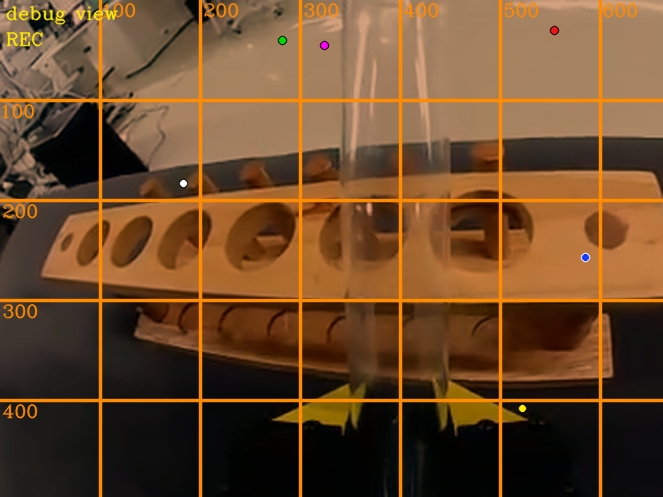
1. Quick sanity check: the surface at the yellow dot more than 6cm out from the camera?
Yes.
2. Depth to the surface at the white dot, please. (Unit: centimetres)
Around 27.0cm.
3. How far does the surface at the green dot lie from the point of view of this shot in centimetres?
Around 223.8cm.
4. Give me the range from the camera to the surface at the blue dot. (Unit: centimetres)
Around 7.0cm.
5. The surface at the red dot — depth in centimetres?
Around 147.1cm.
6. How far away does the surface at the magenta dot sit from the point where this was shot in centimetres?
Around 200.4cm.
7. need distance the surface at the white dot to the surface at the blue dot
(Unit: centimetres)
Around 26.1cm.
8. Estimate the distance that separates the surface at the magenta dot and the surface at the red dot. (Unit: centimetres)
Around 122.7cm.
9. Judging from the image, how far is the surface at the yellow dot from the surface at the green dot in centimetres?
Around 255.0cm.
